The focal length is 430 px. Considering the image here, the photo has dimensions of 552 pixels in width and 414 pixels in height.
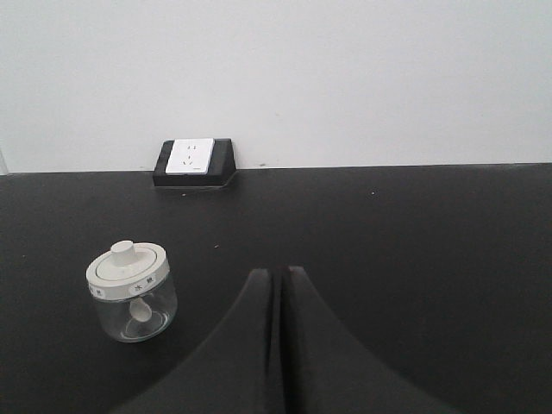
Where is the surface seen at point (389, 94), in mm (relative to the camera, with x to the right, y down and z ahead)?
(210, -178, 780)

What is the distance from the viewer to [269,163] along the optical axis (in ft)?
2.891

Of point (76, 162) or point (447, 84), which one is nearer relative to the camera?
point (447, 84)

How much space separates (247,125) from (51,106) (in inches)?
17.07

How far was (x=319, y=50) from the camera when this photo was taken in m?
0.768

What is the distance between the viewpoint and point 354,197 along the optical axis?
721mm

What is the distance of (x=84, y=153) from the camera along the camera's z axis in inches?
37.74

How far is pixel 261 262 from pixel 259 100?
37.9 centimetres

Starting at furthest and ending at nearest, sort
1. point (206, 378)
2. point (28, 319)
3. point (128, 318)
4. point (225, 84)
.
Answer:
point (225, 84), point (28, 319), point (128, 318), point (206, 378)

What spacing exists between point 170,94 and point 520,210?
65.5cm

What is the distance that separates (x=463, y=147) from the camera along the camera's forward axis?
0.799 meters

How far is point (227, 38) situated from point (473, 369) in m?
0.657

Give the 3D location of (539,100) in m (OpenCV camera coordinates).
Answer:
(0.459, -0.158, 0.742)

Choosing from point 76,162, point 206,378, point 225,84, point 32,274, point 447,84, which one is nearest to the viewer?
point 206,378

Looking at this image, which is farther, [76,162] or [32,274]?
[76,162]

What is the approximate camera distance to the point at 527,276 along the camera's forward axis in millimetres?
493

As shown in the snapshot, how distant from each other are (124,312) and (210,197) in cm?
36.4

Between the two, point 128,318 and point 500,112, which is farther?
point 500,112

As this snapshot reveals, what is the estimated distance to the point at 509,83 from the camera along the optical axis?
73.8cm

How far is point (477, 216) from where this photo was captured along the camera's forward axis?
63.0cm

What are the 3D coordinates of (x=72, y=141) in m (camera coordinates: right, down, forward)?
(-0.446, -0.113, 0.950)

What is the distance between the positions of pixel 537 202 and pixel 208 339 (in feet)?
2.314

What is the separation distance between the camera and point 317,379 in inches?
2.67
